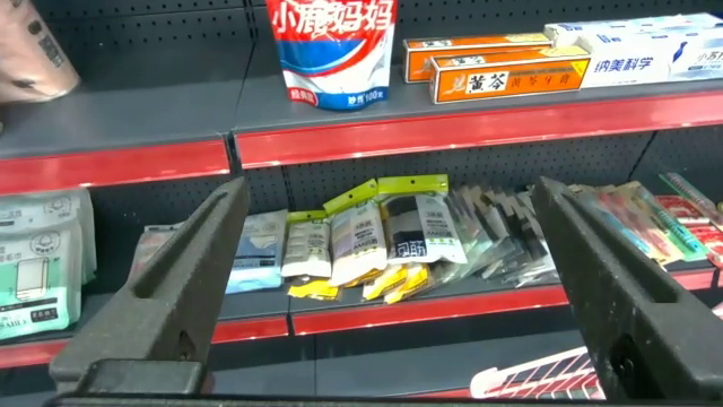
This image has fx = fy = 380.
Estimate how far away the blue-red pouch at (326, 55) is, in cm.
43.1
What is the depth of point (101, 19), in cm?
59.1
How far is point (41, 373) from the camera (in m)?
0.99
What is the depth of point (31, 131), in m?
0.45
